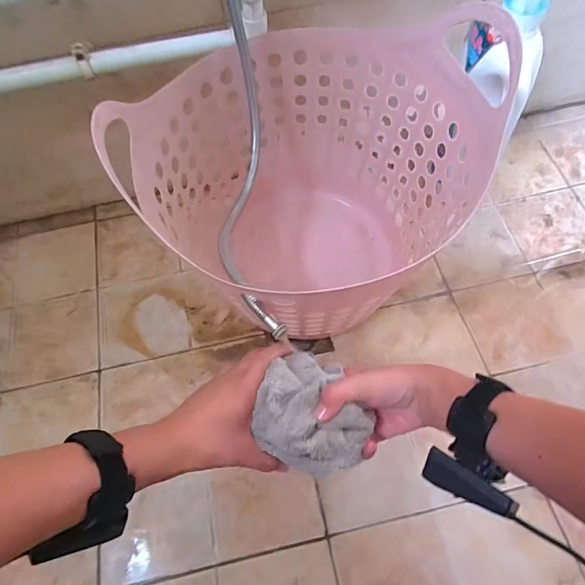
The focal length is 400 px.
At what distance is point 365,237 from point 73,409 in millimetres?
563

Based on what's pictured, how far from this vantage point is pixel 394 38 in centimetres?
50.3

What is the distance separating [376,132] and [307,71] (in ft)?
0.452

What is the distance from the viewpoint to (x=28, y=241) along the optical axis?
75.2 centimetres

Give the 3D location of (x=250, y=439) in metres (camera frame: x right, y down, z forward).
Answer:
(-0.040, 0.139, 0.383)

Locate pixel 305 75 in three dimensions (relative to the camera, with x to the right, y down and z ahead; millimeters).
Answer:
(19, -316, 580)

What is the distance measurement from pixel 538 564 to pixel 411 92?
0.622m

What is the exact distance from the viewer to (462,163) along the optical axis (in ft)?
1.602

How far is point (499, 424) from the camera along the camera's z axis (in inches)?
12.15

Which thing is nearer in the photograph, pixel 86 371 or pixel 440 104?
pixel 440 104

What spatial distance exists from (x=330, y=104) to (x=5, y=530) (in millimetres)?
618

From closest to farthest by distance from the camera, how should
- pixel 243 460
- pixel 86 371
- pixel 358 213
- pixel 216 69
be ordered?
pixel 243 460 < pixel 216 69 < pixel 86 371 < pixel 358 213

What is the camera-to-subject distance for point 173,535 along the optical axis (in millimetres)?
554

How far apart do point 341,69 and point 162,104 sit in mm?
262

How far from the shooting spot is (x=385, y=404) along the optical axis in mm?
372

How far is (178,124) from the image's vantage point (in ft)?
1.710

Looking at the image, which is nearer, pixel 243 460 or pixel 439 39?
pixel 243 460

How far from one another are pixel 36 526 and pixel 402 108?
0.598 metres

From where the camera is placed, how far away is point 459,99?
0.474 m

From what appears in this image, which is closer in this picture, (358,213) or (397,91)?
(397,91)

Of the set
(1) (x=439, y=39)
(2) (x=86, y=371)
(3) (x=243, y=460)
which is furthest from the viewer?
(2) (x=86, y=371)

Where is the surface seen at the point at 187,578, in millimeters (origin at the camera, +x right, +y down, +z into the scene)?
(-135, 367, 521)

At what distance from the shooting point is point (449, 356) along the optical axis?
637 millimetres
